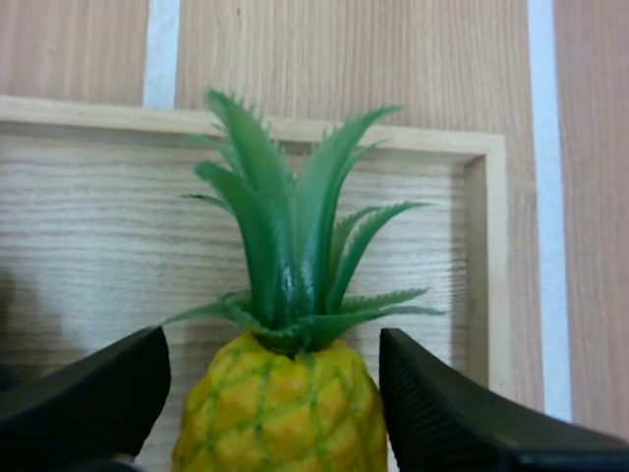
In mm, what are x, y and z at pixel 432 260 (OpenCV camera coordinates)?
(45, 8, 147)

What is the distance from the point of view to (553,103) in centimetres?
16.8

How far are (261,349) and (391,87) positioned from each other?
122 millimetres

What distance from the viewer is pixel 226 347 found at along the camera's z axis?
0.318 ft

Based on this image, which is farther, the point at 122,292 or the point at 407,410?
the point at 122,292

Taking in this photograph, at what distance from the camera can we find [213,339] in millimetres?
136

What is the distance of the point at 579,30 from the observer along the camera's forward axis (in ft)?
0.564

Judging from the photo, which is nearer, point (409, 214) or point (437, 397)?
point (437, 397)

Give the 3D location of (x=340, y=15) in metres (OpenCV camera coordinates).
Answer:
(0.010, -0.096, 0.161)

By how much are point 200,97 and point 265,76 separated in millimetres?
28

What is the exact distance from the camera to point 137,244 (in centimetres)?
13.6

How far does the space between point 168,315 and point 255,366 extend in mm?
61

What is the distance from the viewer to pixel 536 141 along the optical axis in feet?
0.542

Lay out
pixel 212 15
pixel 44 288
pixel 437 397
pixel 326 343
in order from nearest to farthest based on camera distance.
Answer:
pixel 437 397, pixel 326 343, pixel 44 288, pixel 212 15

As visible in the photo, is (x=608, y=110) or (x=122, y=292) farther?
(x=608, y=110)

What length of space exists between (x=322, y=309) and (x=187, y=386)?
2.76 inches

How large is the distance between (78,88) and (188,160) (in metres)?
0.055

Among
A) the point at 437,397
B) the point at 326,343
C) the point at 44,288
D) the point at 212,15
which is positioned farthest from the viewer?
the point at 212,15

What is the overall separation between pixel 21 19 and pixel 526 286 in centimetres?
22.9

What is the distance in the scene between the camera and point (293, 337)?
9.1 cm

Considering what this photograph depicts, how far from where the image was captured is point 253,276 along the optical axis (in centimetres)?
9.3

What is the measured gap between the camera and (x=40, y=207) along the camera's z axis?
13.4cm

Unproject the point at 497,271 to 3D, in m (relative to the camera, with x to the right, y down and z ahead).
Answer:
(0.064, 0.011, 0.133)
